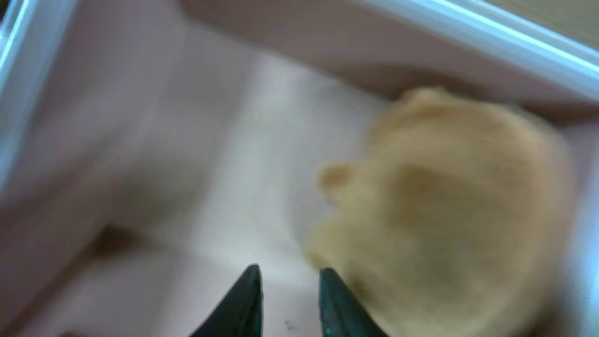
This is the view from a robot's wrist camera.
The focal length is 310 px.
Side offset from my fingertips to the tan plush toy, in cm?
4.8 cm right
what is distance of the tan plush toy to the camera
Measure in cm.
roughly 10.0 cm
